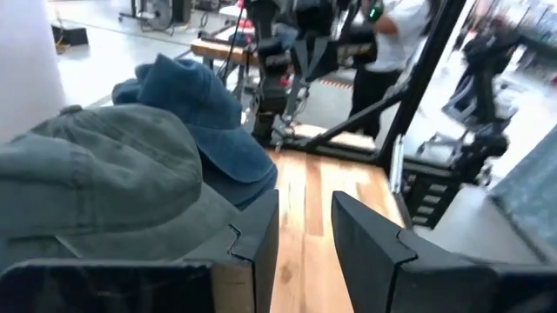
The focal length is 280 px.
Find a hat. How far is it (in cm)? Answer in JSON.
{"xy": [183, 89], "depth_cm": 29.3}
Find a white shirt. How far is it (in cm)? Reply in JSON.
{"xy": [406, 12], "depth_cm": 174.0}
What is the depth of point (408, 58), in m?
1.986
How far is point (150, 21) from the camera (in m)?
5.271
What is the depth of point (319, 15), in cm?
43.1
